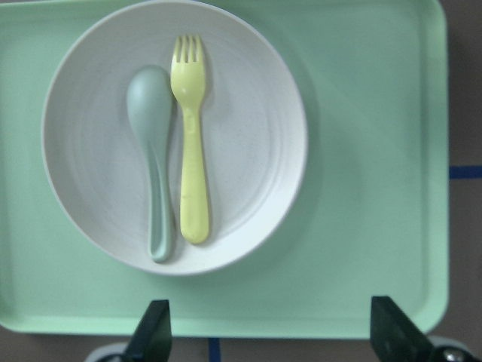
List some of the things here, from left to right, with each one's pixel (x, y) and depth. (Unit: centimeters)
- teal spoon: [149, 99], 25.7 cm
- yellow fork: [187, 68], 25.5 cm
- white plate: [254, 124], 26.6 cm
- green tray: [369, 216], 27.1 cm

